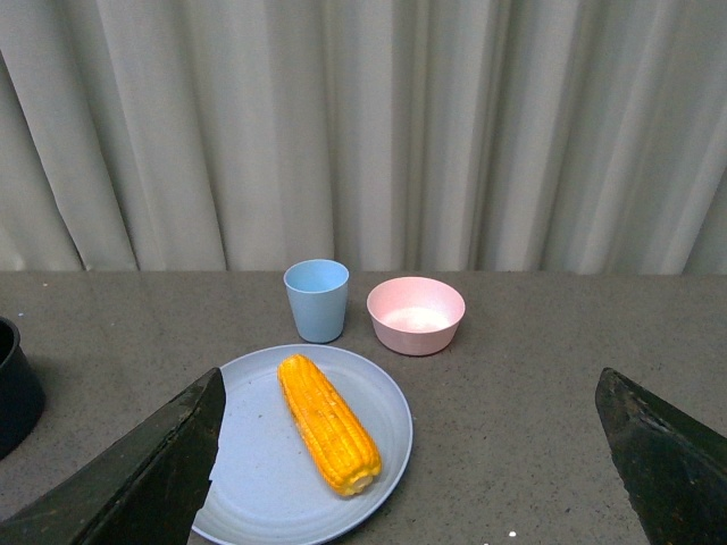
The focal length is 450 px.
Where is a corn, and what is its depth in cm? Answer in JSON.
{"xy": [344, 453], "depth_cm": 36.2}
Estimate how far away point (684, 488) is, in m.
0.075
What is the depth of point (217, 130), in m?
0.621
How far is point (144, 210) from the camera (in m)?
0.679
